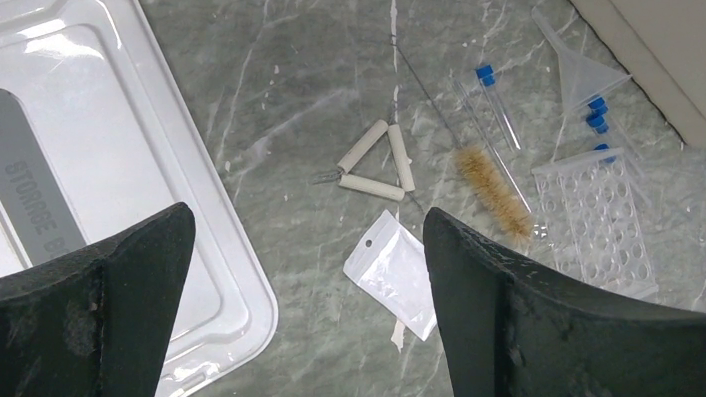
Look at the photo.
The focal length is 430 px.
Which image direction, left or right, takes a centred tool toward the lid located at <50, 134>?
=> left
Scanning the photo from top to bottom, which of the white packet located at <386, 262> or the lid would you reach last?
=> the white packet
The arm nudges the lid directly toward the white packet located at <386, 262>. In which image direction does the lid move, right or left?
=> right
